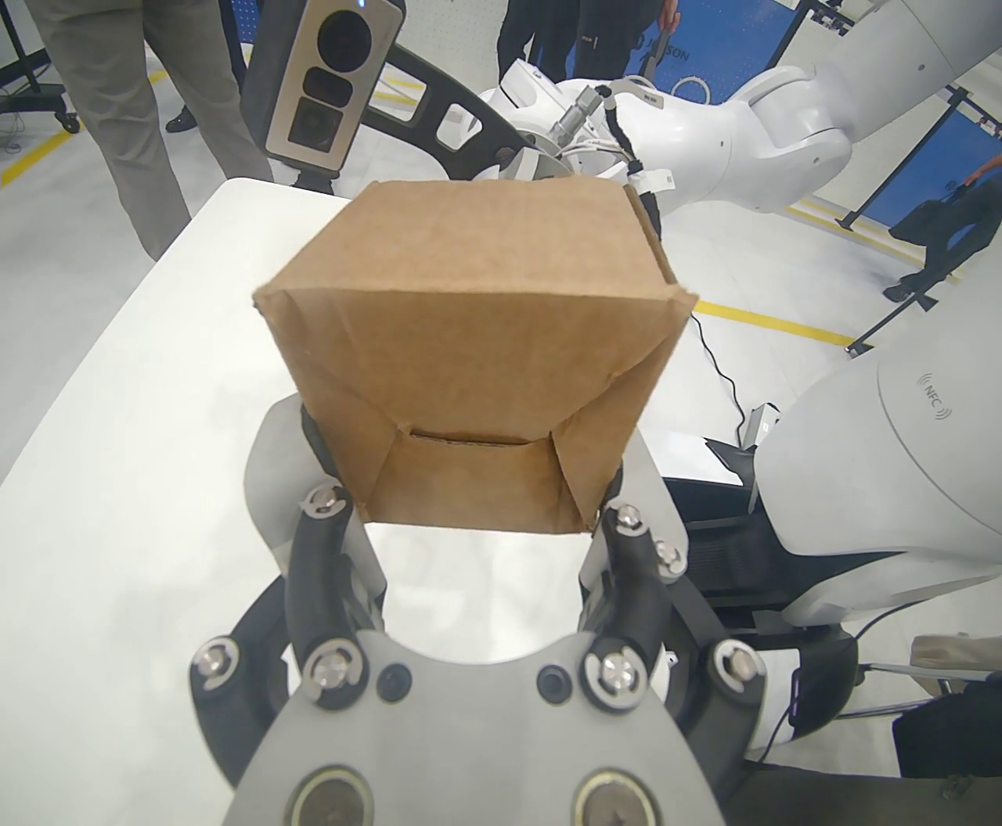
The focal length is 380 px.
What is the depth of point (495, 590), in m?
0.336
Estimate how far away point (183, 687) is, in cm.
24.4
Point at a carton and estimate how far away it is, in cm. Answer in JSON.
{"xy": [470, 311], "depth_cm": 6.9}
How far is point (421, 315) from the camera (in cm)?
7.0
